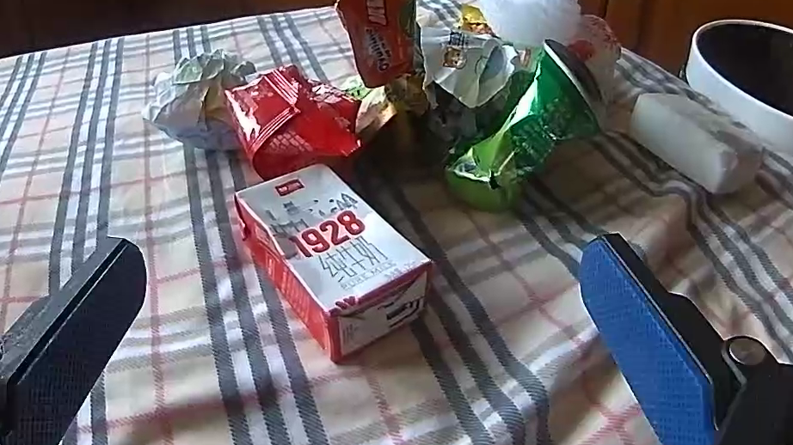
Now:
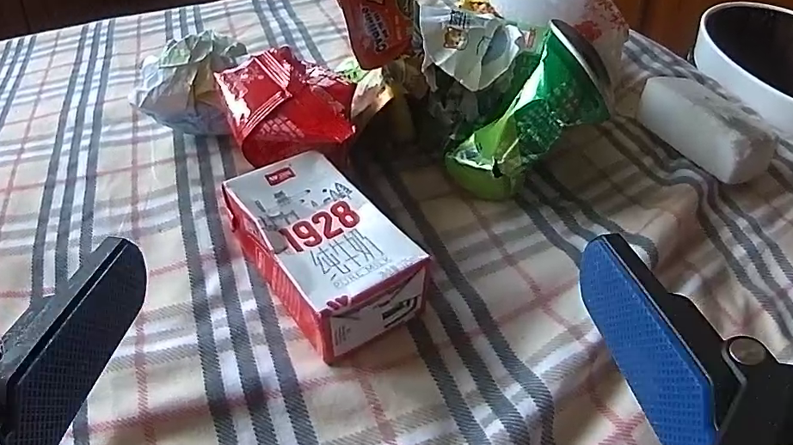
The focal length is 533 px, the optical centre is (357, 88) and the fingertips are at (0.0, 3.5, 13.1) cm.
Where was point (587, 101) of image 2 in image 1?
[578, 117]
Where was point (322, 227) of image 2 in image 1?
[330, 234]
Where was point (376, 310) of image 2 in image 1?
[381, 311]
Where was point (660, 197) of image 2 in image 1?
[651, 206]
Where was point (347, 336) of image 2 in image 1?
[354, 335]
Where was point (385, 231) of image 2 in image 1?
[389, 238]
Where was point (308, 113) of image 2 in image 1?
[316, 128]
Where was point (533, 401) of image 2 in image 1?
[529, 395]
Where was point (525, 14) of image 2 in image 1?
[521, 34]
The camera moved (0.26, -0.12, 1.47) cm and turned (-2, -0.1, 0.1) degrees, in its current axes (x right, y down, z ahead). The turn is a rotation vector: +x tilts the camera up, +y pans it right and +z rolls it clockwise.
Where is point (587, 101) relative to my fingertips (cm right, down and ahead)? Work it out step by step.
Same point in image 1: (578, 117)
Lens distortion: small
Corrected for the turn = (578, 117) rotated by (2, 0.1, -0.1) degrees = (579, 98)
Parallax in x = 579 − 587 = -8 px, too small to triangulate
Depth by eye ≈ 20.8 cm
Right of the camera ≈ 9.6 cm
Down from the camera ≈ 0.6 cm
From the fingertips = (right, down, depth) − fingertips = (9.6, 0.6, 20.8) − (0.0, 3.5, 13.1) = (9.6, -2.9, 7.7) cm
Is that point where the fingertips would close? no
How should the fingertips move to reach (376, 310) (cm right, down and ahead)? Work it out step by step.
Same point in image 1: (381, 311)
Lens distortion: small
Corrected for the turn = (381, 311) rotated by (2, 0.1, -0.1) degrees = (382, 289)
Parallax in y = 289 − 310 = -21 px
Pixels from centre = 289 − 88 = 201 px
Depth = (focal length × move down − pixels from centre × move ahead) / parallax = (533 × (-0.12) − 201 × 1.47) / (-21) = (-63.96 − 295.47) / (-21) = -359.43 / (-21) = 17.1 cm
Right of the camera ≈ 0.6 cm
Down from the camera ≈ 7.6 cm
From the fingertips = (right, down, depth) − fingertips = (0.6, 7.6, 17.1) − (0.0, 3.5, 13.1) = (0.6, 4.1, 4.0) cm
Is that point where the fingertips would close? no
